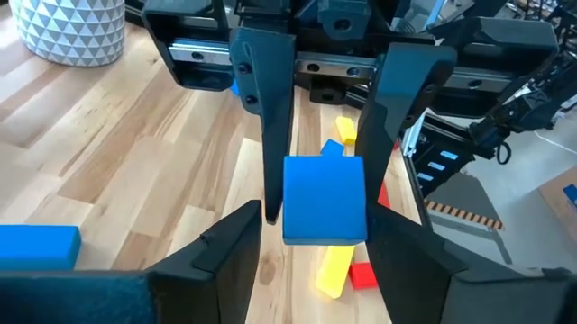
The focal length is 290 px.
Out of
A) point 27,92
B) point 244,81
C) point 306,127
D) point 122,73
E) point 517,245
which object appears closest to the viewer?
point 244,81

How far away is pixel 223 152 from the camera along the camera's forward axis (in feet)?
1.40

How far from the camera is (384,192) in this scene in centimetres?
47.8

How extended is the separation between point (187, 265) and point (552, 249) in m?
3.07

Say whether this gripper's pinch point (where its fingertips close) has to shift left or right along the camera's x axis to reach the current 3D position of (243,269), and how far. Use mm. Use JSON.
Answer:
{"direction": "left", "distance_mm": 22}

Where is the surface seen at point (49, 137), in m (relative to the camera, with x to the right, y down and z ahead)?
(-0.285, -0.033, 0.341)

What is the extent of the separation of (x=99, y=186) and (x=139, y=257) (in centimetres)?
9.8

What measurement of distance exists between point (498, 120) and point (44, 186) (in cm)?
83.4

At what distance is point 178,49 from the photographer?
149mm

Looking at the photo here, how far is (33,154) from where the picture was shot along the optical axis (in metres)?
0.32

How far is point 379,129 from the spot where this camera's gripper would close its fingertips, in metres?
0.06

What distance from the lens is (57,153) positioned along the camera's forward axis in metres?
0.33

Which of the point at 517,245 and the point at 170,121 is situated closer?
the point at 170,121

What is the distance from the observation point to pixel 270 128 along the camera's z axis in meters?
0.14

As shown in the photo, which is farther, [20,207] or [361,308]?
[361,308]

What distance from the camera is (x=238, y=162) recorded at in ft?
1.39

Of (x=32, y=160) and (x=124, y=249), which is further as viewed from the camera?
(x=32, y=160)

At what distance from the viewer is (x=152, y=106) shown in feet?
1.42

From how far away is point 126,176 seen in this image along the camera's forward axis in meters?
0.34

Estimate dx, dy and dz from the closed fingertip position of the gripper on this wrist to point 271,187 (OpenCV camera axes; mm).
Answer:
(-19, -9, 25)

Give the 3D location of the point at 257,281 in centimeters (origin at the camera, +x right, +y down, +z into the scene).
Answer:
(-3.7, 13.0, 32.4)

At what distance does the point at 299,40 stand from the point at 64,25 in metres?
0.40

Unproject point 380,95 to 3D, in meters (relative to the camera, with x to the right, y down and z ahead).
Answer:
(0.044, -0.034, 0.142)

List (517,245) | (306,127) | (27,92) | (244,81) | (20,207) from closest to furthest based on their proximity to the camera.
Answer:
(244,81) → (20,207) → (27,92) → (306,127) → (517,245)

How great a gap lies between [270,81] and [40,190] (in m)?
0.31

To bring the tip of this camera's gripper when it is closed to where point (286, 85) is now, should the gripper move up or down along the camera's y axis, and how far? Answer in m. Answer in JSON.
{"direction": "up", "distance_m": 0.056}

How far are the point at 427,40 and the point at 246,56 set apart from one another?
0.09 metres
